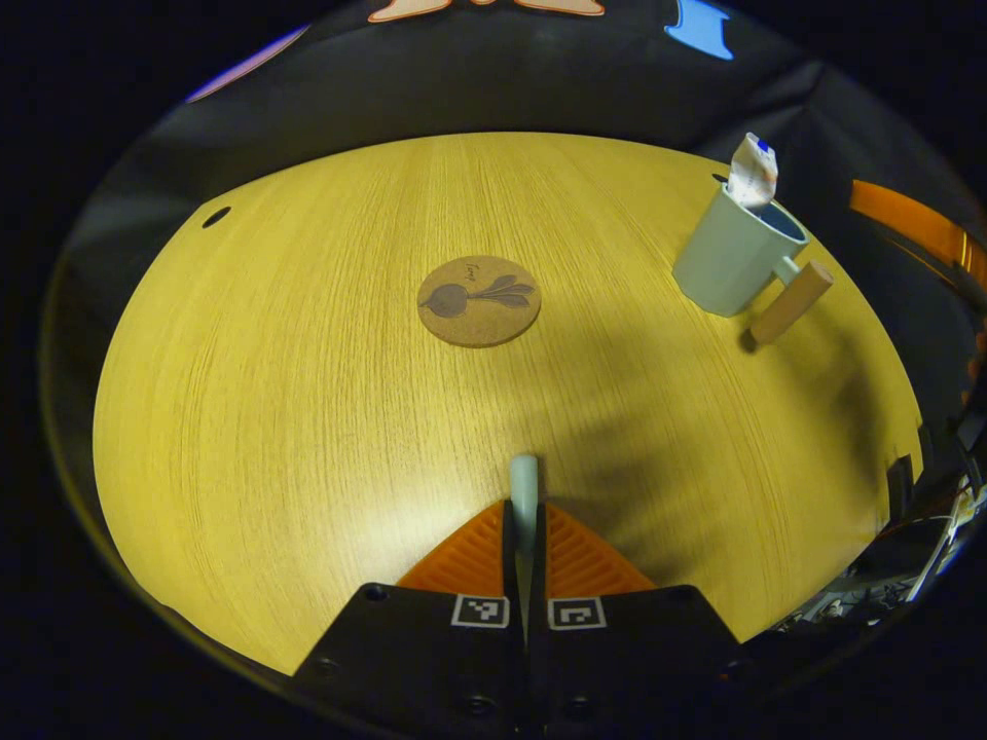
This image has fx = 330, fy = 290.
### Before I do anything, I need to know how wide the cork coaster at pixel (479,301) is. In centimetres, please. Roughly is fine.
Around 8 cm across.

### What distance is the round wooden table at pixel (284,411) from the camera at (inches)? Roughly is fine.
Depth: 6 in.

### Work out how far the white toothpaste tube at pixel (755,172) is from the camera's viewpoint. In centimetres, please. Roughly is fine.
Estimated at 15 cm.

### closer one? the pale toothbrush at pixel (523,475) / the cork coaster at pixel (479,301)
Closer: the pale toothbrush

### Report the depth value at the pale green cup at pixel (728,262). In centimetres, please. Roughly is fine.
19 cm, roughly.

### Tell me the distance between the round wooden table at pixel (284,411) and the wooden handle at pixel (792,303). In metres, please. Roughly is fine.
~0.33 m

